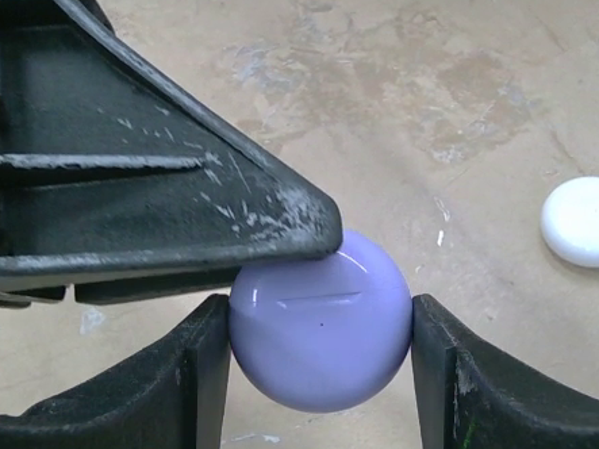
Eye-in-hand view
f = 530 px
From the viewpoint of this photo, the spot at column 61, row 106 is 122 millimetres away.
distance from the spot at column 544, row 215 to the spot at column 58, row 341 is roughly 289 millimetres
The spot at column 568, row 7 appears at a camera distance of 357 millimetres.
